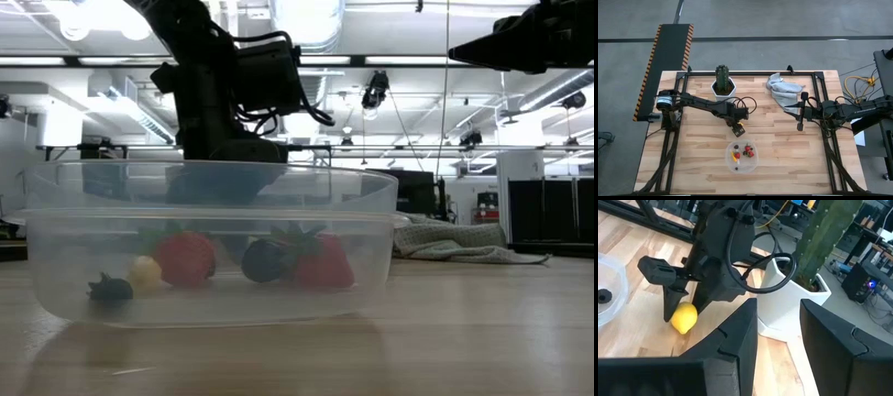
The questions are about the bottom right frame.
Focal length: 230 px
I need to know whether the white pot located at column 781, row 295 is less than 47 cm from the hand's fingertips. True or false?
true

